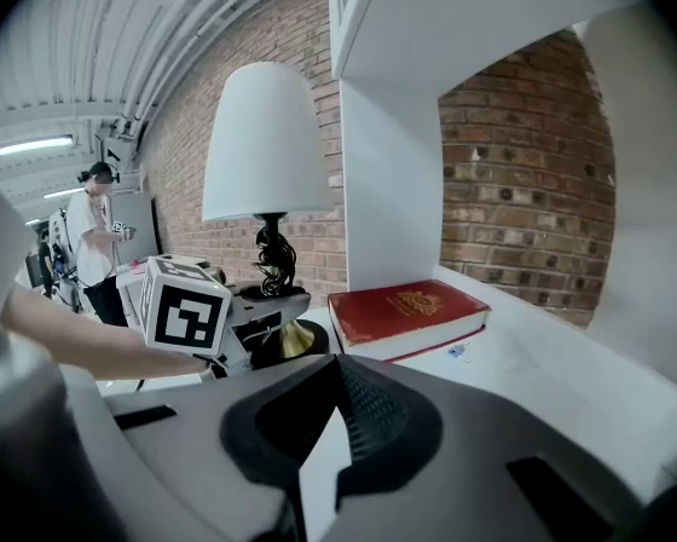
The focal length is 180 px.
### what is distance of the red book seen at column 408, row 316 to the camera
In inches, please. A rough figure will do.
~11 in.

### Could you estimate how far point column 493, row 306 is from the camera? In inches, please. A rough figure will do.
~10 in.

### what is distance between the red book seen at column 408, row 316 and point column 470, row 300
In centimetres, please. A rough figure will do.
~14 cm.

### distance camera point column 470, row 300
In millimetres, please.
~297 mm.

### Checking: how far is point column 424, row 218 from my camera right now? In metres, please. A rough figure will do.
~0.38 m.

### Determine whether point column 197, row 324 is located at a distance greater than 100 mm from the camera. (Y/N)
Y.

